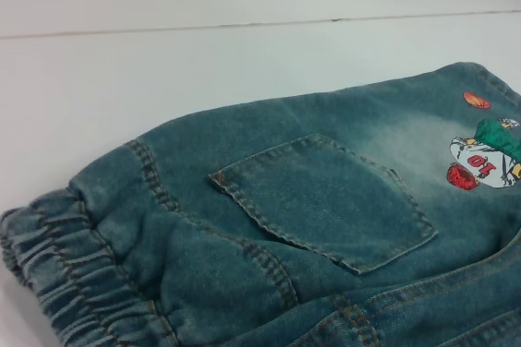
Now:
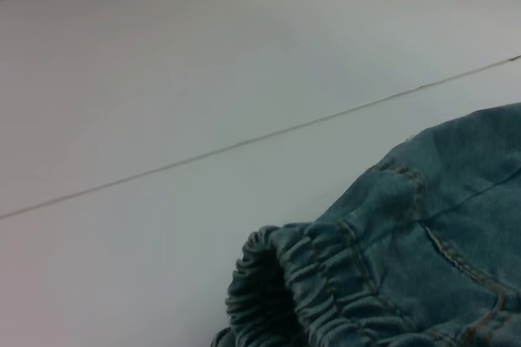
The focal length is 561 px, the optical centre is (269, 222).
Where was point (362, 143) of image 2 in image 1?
[180, 67]
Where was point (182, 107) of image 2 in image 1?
out of view
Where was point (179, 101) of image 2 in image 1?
out of view
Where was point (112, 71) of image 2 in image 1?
out of view
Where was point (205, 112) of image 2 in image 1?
out of view
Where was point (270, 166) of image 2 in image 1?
[86, 68]
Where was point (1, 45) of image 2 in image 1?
out of view
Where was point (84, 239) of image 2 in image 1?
out of view
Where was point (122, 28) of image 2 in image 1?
out of view
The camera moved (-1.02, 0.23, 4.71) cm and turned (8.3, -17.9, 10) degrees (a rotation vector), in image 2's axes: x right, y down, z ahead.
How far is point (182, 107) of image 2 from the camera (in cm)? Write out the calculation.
In image 1: out of view, so can't triangulate
Depth ≈ 46.7 cm
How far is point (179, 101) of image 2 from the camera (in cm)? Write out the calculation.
In image 1: out of view, so can't triangulate
Depth ≈ 47.6 cm
